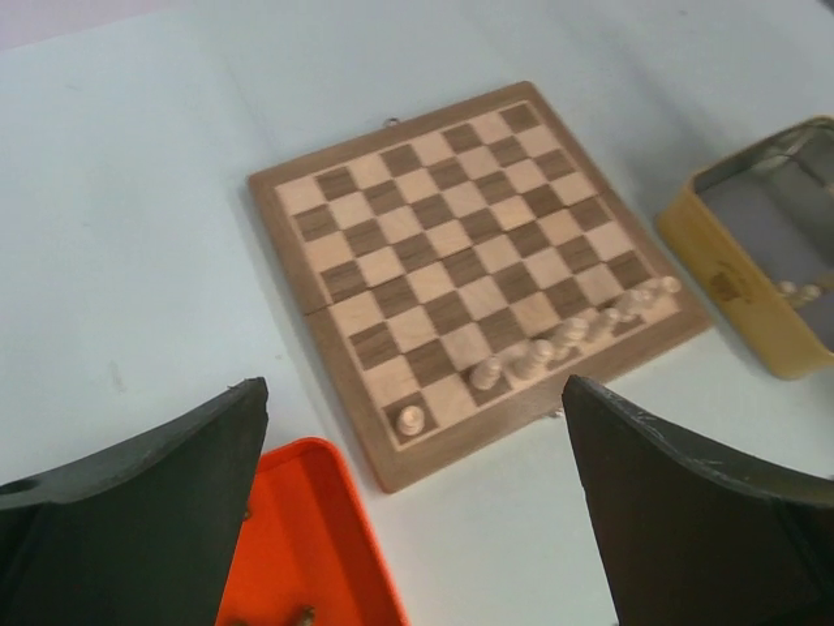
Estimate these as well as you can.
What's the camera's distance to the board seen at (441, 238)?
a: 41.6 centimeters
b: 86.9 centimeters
a
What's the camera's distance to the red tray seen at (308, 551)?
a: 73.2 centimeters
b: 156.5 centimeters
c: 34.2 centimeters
c
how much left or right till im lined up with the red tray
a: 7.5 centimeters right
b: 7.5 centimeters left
b
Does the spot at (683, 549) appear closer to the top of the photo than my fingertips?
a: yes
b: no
b
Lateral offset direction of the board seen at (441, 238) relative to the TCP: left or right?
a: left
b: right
b
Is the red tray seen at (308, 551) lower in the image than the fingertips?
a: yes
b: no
a
